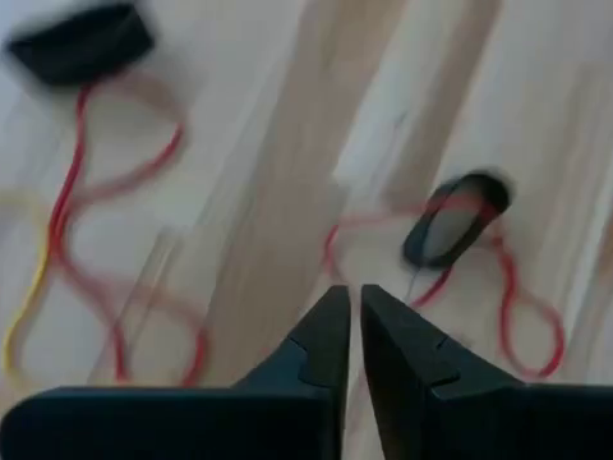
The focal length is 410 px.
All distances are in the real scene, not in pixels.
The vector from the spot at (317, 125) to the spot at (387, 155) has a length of 34 millimetres.
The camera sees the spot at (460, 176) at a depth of 189 millimetres.
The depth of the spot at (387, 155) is 187 millimetres.
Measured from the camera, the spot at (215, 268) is 173 millimetres away.
